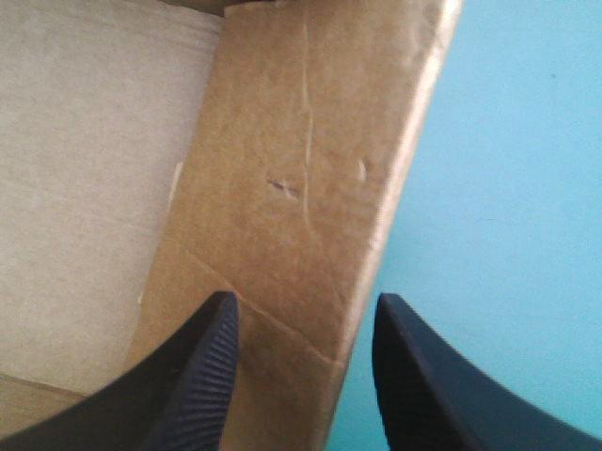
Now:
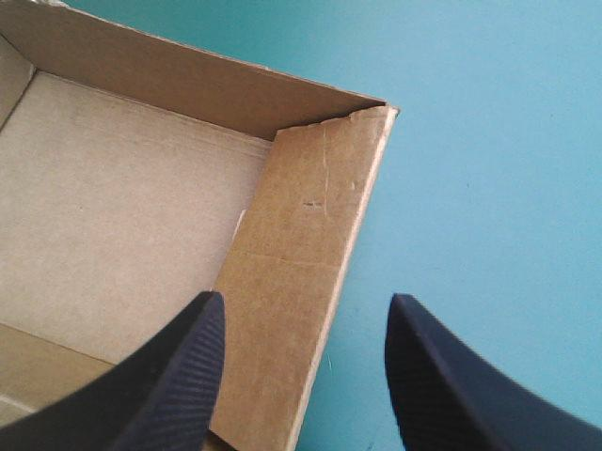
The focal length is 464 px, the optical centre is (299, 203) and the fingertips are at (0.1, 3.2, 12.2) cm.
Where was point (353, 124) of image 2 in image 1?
[364, 7]
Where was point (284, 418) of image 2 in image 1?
out of view
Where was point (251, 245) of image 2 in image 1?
[191, 237]
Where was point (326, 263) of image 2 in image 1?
[307, 338]
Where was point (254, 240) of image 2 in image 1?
[194, 228]
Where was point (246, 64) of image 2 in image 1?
out of view
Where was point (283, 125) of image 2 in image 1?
[235, 0]
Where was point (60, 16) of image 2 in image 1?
out of view
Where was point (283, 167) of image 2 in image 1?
[235, 90]
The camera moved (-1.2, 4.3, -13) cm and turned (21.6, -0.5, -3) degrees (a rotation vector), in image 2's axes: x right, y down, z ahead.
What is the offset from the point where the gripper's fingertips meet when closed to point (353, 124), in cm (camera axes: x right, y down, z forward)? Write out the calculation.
Match in image 1: (364, 7)
Lens distortion: small
Without the rotation = (364, 7) rotated by (-21.6, 0.5, 3) degrees = (368, 196)
Disparity in y = 196 - 124 = 72 px
Pixels from centre = 196 - 203 = -7 px
Depth = (focal length · move down - pixels from centre · move ahead) / disparity = (464 · 4.3 - (-7) · (-13)) / 72 = (1995.2 - 91) / 72 = 1904.2 / 72 = 26.4 cm
Right of the camera = (x - centre x) · depth / focal length = (353 - 299) · 26.4 / 464 = 3.1 cm
Down from the camera = (y - centre y) · depth / focal length = (124 - 203) · 26.4 / 464 = -4.5 cm
From the fingertips = (right, down, depth) - fingertips = (3.1, -4.5, 26.4) - (0.1, 3.2, 12.2) = (3.0, -7.7, 14.2) cm
Is that point where the fingertips would close? no
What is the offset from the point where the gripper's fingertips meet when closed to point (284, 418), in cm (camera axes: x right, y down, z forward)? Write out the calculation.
Match in image 1: out of view, so can't triangulate
Estimated depth ≈ 19.9 cm
Right of the camera = (x - centre x) · depth / focal length = (284 - 299) · 19.9 / 464 = -0.6 cm
Down from the camera = (y - centre y) · depth / focal length = (418 - 203) · 19.9 / 464 = 9.2 cm
From the fingertips = (right, down, depth) - fingertips = (-0.6, 9.2, 19.9) - (0.1, 3.2, 12.2) = (-0.7, 6.0, 7.7) cm
Is that point where the fingertips would close? no
